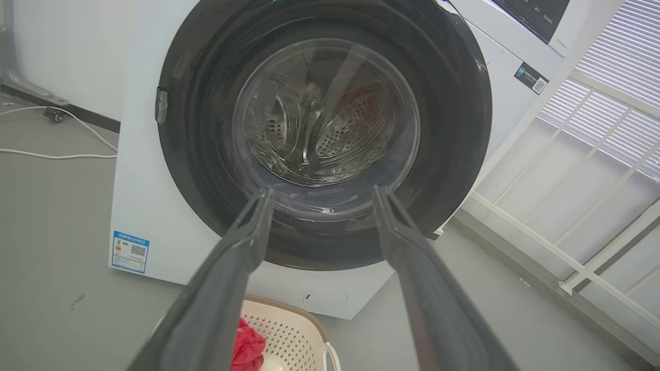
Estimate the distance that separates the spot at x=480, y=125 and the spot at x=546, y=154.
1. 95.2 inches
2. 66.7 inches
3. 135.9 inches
2
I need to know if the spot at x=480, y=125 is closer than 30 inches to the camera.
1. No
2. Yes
2
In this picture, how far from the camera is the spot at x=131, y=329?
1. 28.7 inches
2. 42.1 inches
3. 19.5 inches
3
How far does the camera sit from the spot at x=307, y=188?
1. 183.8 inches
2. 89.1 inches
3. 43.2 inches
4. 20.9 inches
4
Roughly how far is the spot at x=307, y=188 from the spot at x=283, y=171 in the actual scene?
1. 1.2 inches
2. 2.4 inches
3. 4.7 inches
2
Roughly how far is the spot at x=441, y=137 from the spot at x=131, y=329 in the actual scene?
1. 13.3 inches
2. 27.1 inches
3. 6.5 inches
2
